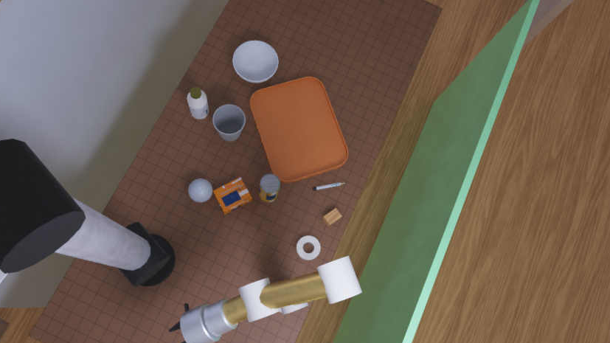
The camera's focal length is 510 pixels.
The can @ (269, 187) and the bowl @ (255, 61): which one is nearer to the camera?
can
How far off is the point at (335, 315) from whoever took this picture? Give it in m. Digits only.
1.99
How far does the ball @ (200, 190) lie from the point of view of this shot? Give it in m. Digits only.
1.38
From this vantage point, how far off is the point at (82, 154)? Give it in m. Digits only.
1.57
